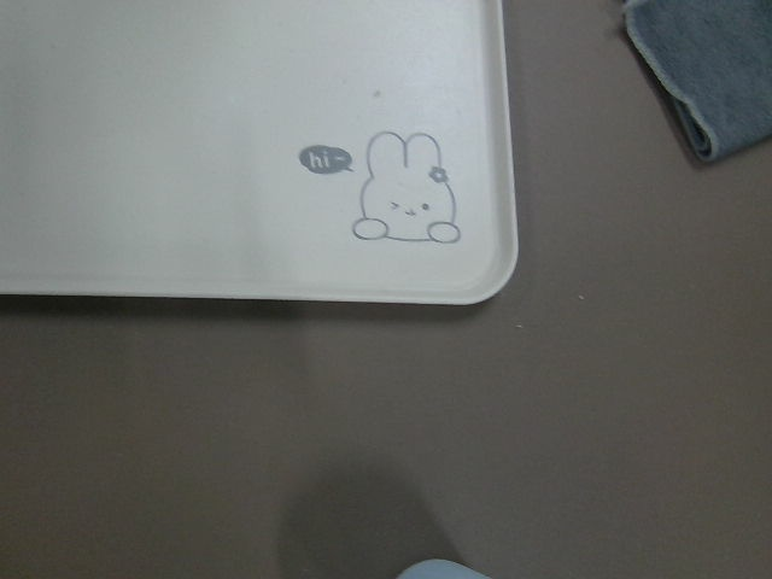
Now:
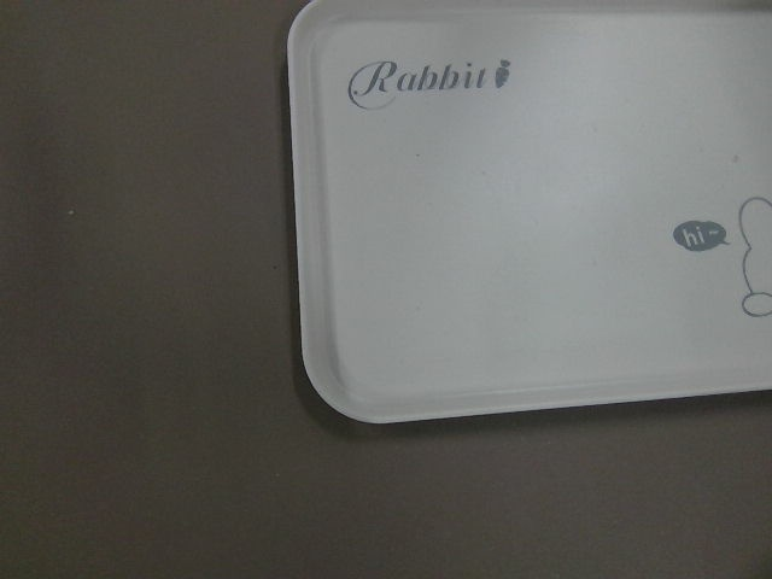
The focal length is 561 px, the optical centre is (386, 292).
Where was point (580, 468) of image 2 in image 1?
[159, 358]
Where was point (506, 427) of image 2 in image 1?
[90, 314]
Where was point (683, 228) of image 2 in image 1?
[310, 151]
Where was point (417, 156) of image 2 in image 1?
[52, 50]
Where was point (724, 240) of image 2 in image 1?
[348, 167]
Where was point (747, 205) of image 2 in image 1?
[378, 138]
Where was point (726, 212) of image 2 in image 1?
[356, 142]
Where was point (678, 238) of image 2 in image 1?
[303, 159]
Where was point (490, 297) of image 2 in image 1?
[99, 192]
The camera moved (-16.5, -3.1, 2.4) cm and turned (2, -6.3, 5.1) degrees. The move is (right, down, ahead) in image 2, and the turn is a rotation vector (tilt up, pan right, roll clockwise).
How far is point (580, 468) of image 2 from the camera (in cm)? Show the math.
Match in image 1: (159, 358)
Lens distortion: small
With the camera's turn undone = (159, 358) rotated by (-2, 6.3, -5.1) degrees = (234, 392)
Shift in x = 234 − 580 = -346 px
Pixels from centre = 234 − 386 = -152 px
Depth = (focal length × move right − pixels from centre × move ahead) ÷ shift = (561 × (-16.5) − (-152) × 2.4) ÷ (-346) = (-9256.5 − (-364.8)) ÷ (-346) = -8891.7 ÷ (-346) = 25.7 cm
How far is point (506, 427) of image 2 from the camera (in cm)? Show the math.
Match in image 1: (90, 314)
Lens distortion: small
With the camera's turn undone = (90, 314) rotated by (-2, 6.3, -5.1) degrees = (168, 354)
Shift in x = 168 − 506 = -338 px
Pixels from centre = 168 − 386 = -218 px
Depth = (focal length × move right − pixels from centre × move ahead) ÷ shift = (561 × (-16.5) − (-218) × 2.4) ÷ (-338) = (-9256.5 − (-523.2)) ÷ (-338) = -8733.3 ÷ (-338) = 25.8 cm
